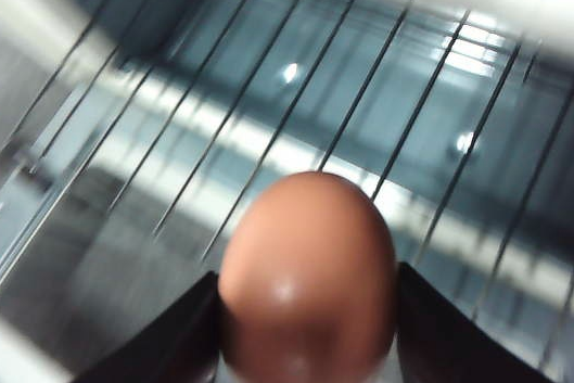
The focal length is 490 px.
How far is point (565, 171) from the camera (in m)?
0.218
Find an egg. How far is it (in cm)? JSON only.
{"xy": [308, 281], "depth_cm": 9.5}
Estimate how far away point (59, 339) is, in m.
0.263
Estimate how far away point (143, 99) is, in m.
0.255
